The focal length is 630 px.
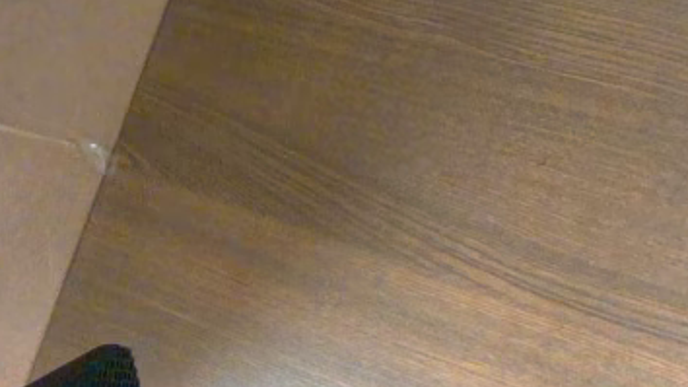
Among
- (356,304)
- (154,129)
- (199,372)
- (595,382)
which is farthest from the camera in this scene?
(154,129)

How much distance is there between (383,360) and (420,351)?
2.9 cm

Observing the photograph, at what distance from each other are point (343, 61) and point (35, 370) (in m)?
0.369

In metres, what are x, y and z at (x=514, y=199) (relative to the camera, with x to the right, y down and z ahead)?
(0.126, 0.004, 0.454)

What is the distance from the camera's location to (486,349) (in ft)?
1.474

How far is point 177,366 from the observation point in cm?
53.7

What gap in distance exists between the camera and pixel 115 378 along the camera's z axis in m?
0.097

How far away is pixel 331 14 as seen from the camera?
0.526 meters

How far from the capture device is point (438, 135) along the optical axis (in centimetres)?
48.1

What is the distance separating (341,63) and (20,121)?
9.37 inches

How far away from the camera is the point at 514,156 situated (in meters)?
0.458

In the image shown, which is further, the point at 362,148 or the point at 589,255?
the point at 362,148

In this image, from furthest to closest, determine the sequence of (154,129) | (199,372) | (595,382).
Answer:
(154,129), (199,372), (595,382)

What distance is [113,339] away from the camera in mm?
562

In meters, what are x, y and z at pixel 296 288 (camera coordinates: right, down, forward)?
(-0.034, 0.073, 0.508)

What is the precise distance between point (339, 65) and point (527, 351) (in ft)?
0.872

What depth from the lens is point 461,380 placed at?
1.488ft

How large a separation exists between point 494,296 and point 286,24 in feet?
0.926

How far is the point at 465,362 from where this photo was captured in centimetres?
45.4

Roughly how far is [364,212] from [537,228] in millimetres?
133

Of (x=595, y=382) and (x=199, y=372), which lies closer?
(x=595, y=382)

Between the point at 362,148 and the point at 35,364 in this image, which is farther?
the point at 35,364

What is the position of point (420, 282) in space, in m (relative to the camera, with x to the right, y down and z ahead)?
(0.058, 0.066, 0.473)
